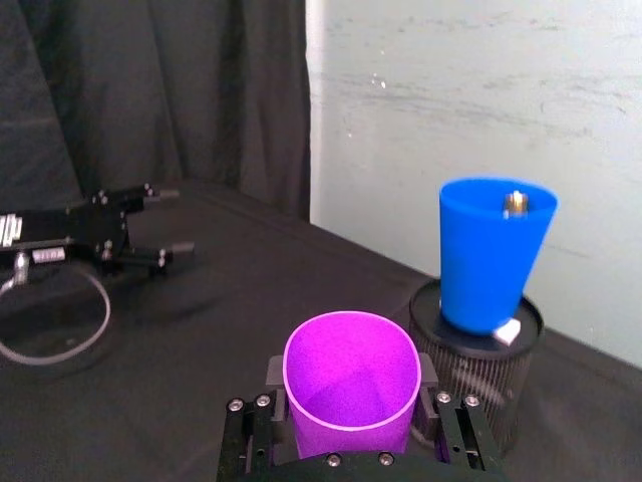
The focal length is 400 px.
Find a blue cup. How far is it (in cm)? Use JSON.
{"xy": [489, 246], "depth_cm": 20.6}
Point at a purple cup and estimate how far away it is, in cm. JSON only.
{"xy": [351, 362], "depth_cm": 17.0}
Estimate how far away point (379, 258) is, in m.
0.529
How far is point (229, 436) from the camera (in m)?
0.128
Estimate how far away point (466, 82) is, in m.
0.674
